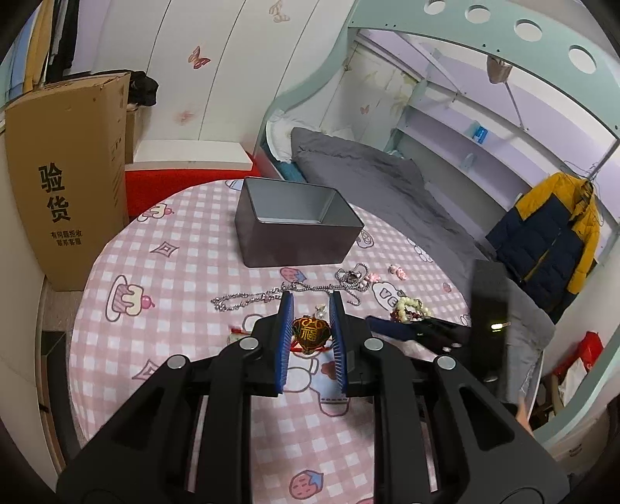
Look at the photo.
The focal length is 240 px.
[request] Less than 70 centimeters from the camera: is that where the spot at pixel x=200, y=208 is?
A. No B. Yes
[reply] B.
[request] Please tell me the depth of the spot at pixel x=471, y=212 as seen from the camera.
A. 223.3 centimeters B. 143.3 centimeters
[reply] B.
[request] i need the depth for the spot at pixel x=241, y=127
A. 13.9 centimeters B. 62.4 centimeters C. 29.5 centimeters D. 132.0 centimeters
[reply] D.
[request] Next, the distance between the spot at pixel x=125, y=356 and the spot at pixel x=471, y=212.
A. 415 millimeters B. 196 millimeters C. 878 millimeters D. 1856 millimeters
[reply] D.
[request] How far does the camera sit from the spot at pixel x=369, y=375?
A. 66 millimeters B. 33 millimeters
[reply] A.
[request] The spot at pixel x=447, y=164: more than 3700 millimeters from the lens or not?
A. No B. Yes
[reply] A.
